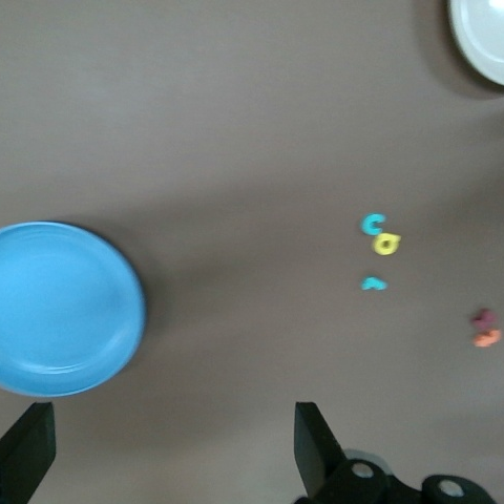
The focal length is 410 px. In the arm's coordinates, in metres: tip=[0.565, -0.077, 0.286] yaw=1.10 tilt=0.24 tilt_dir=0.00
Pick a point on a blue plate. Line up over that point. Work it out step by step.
Blue plate: pixel (43, 299)
Spot straight below the gripper: (161, 234)
Offset right in the picture ≈ -0.131 m
Offset up in the picture ≈ -0.064 m
Picture right, in the arm's axes = (cos(yaw), sin(yaw)) = (cos(1.10), sin(1.10)) = (0.454, 0.891)
Picture up, in the arm's axes = (-sin(yaw), cos(yaw)) = (-0.891, 0.454)
Move = offset right × picture right + offset up × picture up = -0.131 × (0.454, 0.891) + (-0.064) × (-0.891, 0.454) = (-0.002, -0.146) m
Goal = tip + move = (0.565, -0.077) + (-0.002, -0.146) = (0.563, -0.223) m
Distance to move = √((-0.002)² + (-0.146)²) = 0.146 m
Lined up before the move (within 0.02 m)? 0.146 ≥ 0.02, so no
